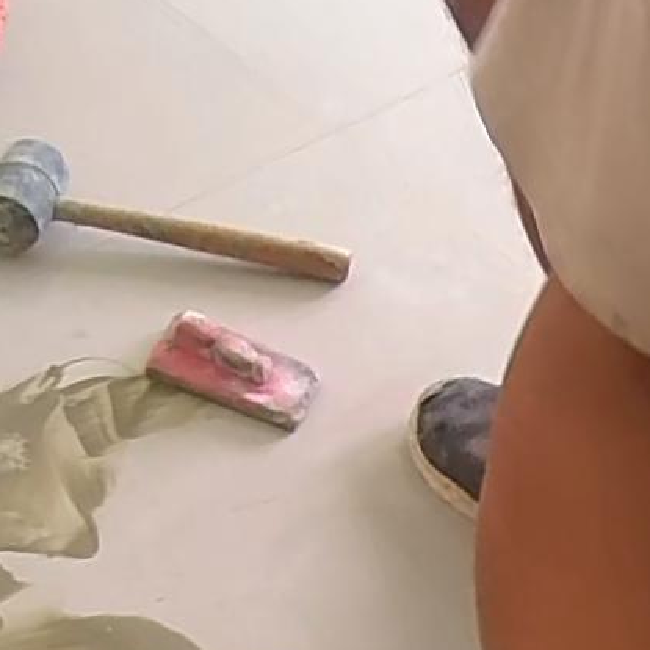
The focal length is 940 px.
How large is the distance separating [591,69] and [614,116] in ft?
0.065

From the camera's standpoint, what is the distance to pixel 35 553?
577mm

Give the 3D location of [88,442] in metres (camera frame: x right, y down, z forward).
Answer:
(-0.165, 0.082, 0.641)

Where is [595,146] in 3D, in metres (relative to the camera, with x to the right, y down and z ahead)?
(0.074, -0.048, 0.276)

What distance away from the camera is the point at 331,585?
0.599 metres

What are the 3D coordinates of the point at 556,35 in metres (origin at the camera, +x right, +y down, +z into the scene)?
(0.067, -0.083, 0.294)

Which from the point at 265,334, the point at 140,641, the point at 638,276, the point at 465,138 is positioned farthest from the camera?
the point at 465,138

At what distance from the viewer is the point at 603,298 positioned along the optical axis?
0.279 m

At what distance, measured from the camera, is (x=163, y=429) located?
25.86 inches

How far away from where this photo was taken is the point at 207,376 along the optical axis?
67.6cm

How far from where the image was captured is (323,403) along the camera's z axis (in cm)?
68.0

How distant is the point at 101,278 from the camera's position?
75.4 cm

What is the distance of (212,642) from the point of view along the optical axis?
558mm

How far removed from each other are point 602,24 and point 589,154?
1.33 inches

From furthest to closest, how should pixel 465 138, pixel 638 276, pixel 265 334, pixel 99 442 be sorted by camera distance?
pixel 465 138
pixel 265 334
pixel 99 442
pixel 638 276

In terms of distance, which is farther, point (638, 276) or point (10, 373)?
point (10, 373)

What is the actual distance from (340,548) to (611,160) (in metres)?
0.402

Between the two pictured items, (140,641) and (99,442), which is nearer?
(140,641)

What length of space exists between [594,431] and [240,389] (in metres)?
0.404

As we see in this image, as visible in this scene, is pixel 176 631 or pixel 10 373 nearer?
pixel 176 631

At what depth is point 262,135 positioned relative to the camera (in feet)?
6.471

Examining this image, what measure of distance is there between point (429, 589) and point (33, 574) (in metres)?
0.253

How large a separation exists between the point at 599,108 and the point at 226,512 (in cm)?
41.9
